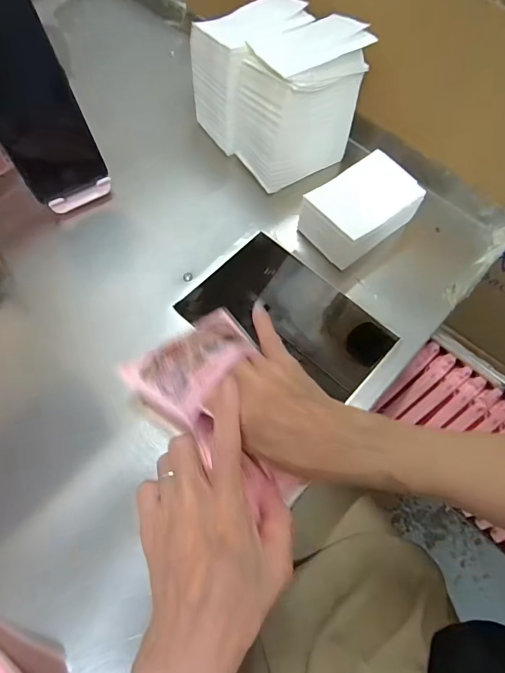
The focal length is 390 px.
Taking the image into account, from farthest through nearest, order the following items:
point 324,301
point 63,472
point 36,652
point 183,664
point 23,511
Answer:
1. point 63,472
2. point 23,511
3. point 324,301
4. point 36,652
5. point 183,664

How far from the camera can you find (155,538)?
9.79 inches

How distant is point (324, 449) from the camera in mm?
271

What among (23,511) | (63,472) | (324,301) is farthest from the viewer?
(63,472)

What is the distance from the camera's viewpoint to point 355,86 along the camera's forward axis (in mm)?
381

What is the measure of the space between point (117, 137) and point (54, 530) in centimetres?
70.9

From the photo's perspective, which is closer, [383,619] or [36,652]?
[36,652]

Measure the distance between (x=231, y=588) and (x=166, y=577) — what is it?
0.04 metres

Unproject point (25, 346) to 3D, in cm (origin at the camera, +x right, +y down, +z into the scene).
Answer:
(-42.6, 1.8, 72.2)

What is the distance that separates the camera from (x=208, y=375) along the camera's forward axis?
0.933 ft

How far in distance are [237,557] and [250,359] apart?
0.13 meters

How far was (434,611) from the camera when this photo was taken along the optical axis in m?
0.41

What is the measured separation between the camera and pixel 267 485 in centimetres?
29.0

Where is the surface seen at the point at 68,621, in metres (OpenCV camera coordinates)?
(-0.343, 0.531, 0.721)

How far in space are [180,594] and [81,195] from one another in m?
0.37

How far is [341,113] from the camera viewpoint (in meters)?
0.40

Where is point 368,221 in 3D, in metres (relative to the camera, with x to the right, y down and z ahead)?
(0.107, -0.106, 0.358)

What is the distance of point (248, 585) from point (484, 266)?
0.37 m

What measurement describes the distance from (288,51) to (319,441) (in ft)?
1.08

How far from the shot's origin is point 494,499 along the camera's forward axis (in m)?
0.28

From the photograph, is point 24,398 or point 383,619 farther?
point 24,398

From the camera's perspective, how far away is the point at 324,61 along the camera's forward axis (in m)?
0.34

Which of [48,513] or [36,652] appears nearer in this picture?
[36,652]
